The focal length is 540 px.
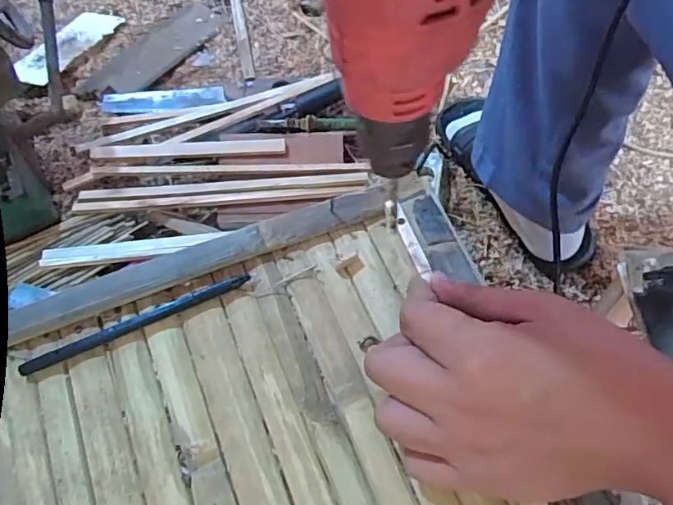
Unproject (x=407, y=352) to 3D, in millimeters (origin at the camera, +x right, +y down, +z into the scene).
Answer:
(34, 48, 262)

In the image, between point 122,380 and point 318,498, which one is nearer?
point 318,498

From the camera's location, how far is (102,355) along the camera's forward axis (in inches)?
12.22

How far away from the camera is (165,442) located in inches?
11.34

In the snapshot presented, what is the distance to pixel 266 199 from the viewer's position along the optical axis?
0.74 metres

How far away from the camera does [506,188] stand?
64.0 centimetres

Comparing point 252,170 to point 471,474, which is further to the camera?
point 252,170

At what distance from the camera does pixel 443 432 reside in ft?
0.79

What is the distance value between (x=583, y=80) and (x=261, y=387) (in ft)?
1.30

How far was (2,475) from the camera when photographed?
0.28m

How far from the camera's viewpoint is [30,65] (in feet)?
2.83

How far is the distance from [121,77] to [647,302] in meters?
0.83

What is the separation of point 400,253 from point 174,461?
6.78 inches

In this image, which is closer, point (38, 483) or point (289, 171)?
point (38, 483)

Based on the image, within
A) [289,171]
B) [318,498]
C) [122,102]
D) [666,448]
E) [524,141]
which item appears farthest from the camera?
[122,102]

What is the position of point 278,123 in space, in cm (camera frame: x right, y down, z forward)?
(-8.5, -18.9, 79.6)

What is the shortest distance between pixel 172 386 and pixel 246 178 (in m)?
0.48

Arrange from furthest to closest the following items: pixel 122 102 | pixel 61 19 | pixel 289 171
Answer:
pixel 61 19, pixel 122 102, pixel 289 171

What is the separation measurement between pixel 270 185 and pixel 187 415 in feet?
1.58

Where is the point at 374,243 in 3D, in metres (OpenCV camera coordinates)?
(0.024, -0.006, 0.340)

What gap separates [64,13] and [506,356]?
43.02 inches

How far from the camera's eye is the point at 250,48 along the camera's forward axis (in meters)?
0.95

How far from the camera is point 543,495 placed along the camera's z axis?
0.788 ft
